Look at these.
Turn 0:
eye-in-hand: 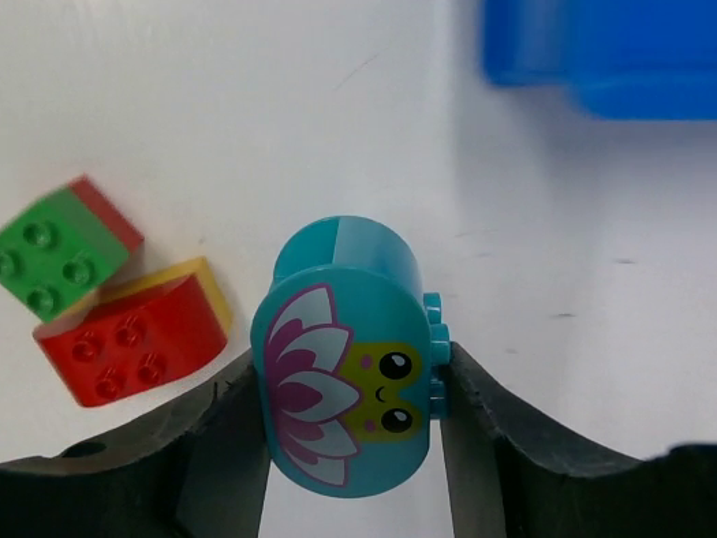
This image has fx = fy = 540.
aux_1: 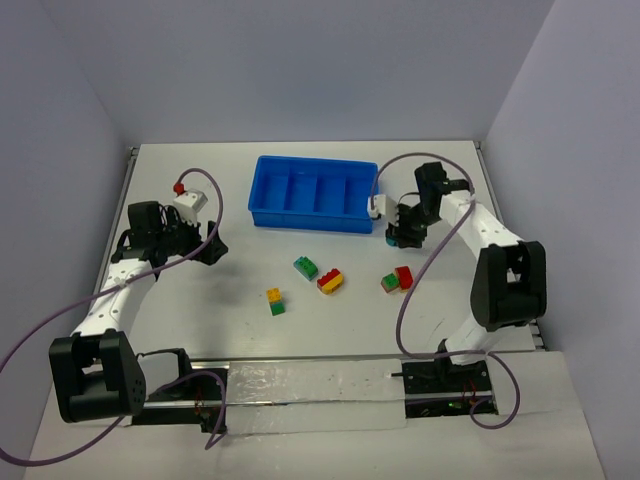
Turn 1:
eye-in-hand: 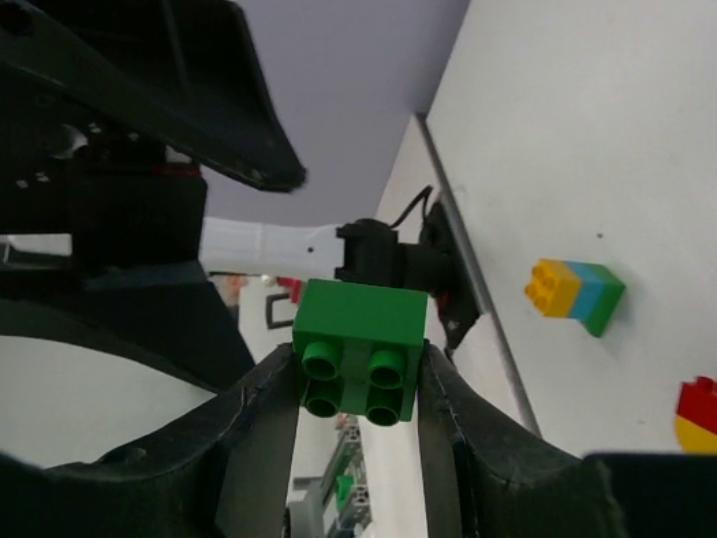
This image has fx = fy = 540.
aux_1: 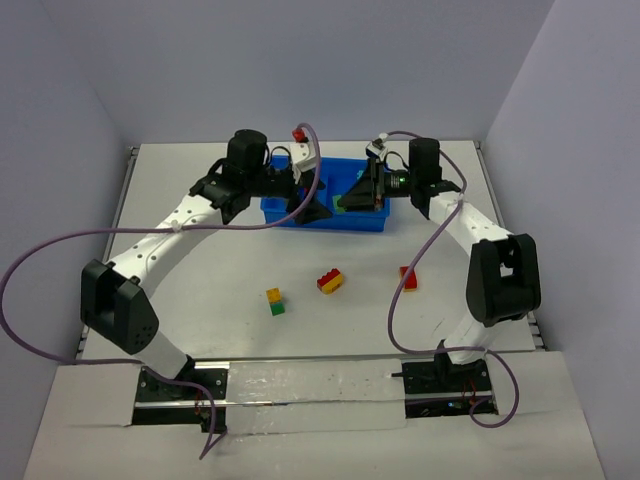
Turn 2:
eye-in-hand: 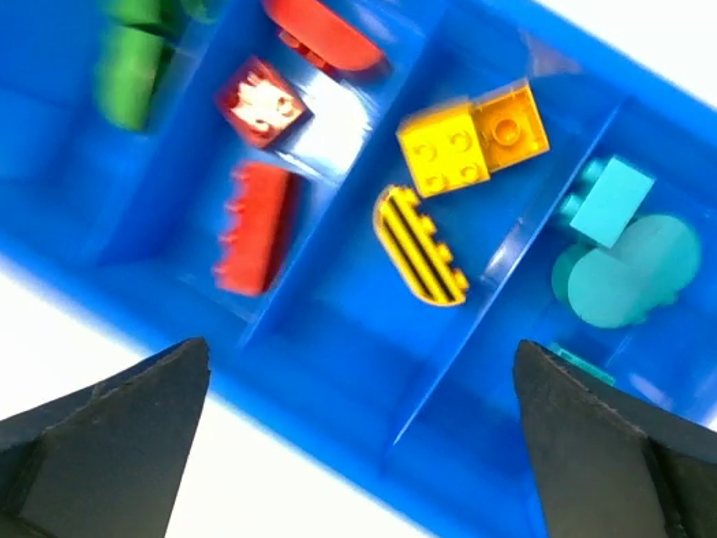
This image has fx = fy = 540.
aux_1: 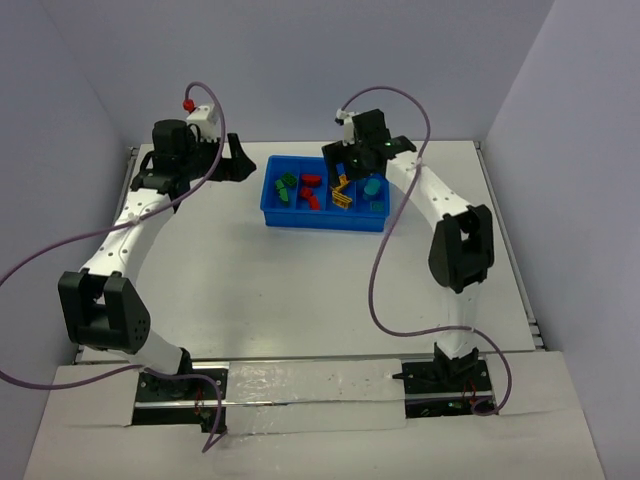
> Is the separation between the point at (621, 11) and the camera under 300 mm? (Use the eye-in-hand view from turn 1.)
No.
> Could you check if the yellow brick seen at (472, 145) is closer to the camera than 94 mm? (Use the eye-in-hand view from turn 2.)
No.
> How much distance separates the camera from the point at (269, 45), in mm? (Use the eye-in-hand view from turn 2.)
282 mm.
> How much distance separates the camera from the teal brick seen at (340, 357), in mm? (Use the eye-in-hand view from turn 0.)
118 mm.
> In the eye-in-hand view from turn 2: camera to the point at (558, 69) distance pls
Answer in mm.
213 mm.
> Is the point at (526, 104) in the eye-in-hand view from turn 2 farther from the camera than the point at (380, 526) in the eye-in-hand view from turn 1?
No.
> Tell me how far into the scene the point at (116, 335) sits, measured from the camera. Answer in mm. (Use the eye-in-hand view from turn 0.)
185 mm.
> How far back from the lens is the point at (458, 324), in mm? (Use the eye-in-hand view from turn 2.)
269 mm.
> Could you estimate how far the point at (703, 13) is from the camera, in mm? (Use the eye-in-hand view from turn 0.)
197 mm.
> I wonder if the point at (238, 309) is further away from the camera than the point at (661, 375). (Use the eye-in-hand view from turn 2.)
Yes.
